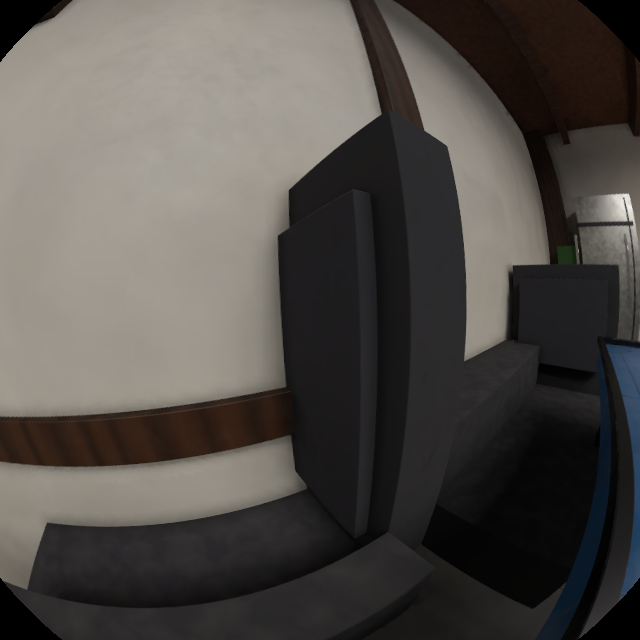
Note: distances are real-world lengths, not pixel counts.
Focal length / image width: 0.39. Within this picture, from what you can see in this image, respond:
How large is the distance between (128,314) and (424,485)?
1.426 ft

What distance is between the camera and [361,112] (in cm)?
42.4

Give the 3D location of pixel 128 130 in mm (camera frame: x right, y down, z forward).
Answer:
(-294, -290, 217)

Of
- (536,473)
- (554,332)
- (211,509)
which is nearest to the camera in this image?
(211,509)

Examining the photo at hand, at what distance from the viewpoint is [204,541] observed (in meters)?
0.26

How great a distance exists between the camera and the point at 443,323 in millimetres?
210

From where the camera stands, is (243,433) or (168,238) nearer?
(168,238)

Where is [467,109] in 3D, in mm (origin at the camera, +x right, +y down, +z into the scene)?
(792, -1130, 815)

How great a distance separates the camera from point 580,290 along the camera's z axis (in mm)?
610

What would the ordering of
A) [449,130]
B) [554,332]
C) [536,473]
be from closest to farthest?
1. [536,473]
2. [449,130]
3. [554,332]

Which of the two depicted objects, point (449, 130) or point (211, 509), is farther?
point (449, 130)

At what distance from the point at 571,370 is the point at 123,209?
1.53m

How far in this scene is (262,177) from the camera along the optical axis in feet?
1.11

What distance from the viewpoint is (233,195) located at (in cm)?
32.1

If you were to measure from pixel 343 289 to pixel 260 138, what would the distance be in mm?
316

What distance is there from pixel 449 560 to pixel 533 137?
3866mm

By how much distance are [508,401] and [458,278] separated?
63.9cm

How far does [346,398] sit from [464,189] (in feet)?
2.96

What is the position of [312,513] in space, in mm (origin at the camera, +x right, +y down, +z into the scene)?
(-14, 351, 354)

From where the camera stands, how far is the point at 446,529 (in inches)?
13.97

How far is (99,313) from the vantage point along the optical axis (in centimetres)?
24.0

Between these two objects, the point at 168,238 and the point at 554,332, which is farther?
the point at 554,332

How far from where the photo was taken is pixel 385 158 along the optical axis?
0.18 meters
